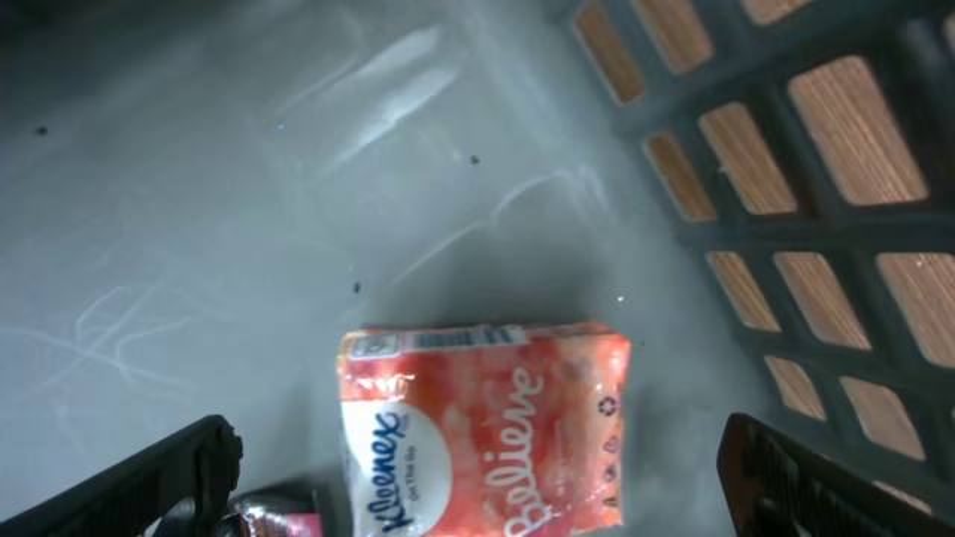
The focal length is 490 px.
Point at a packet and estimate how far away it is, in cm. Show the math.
Location: (482, 409)
Opposite edges: (344, 437), (623, 427)
Size in the image = √((623 − 344)² + (437 − 427)²) = 279 px
Actual size ≈ 6.9 cm
Distance from the camera = focal length × actual size / size in the image = 490 × 6.9 / 279 = 12.1 cm
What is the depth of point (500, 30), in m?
0.136
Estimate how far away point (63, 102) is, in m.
0.124
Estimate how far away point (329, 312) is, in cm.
14.1
